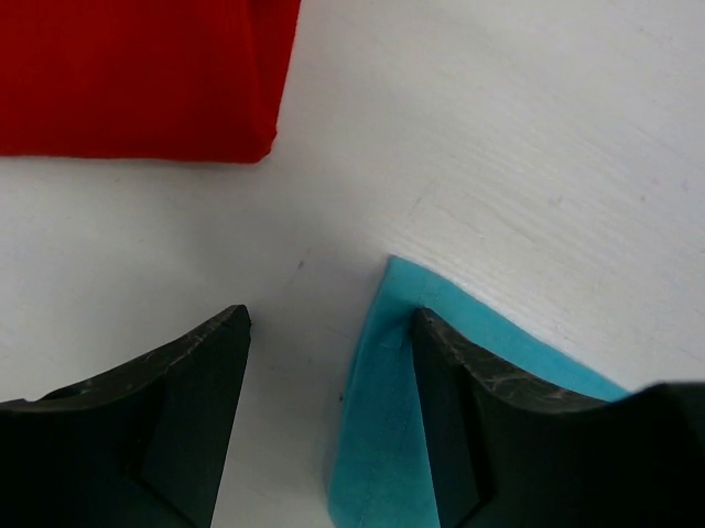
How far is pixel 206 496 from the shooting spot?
0.105 meters

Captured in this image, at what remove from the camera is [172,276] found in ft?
0.496

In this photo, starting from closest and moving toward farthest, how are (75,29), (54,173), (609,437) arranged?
(609,437), (75,29), (54,173)

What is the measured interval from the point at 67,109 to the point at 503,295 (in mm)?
150

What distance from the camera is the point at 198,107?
0.388 feet

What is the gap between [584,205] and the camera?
0.502 ft

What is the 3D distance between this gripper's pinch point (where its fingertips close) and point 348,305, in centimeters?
0.8

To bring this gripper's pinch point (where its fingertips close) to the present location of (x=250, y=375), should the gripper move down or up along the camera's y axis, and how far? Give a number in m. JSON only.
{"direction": "down", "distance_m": 0.021}

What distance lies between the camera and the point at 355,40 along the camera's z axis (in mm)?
151

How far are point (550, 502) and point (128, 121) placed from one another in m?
0.133

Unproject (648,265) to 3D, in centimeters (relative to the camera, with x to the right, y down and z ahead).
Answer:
(10.9, -0.1, 15.4)

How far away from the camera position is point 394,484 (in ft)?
0.504

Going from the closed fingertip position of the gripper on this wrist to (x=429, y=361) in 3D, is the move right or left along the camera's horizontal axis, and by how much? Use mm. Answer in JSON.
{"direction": "right", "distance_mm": 28}

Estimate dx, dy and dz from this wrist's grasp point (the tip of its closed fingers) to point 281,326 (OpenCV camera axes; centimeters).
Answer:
(-1.7, 0.4, 0.2)

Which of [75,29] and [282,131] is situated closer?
[75,29]

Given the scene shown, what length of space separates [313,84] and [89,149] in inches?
2.98

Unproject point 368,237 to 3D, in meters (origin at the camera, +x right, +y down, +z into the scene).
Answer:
(0.008, -0.011, 0.152)

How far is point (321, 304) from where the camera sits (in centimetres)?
15.2

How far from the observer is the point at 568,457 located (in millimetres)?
49

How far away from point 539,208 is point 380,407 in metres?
0.090

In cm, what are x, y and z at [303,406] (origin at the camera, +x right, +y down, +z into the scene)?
(-1.4, 4.9, 15.2)

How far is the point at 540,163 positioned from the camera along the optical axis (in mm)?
152

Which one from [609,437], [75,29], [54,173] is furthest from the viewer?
[54,173]

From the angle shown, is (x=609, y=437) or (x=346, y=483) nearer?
(x=609, y=437)

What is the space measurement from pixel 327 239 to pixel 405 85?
6.1 cm

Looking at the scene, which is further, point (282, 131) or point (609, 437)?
point (282, 131)

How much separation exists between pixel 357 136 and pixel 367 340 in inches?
2.81
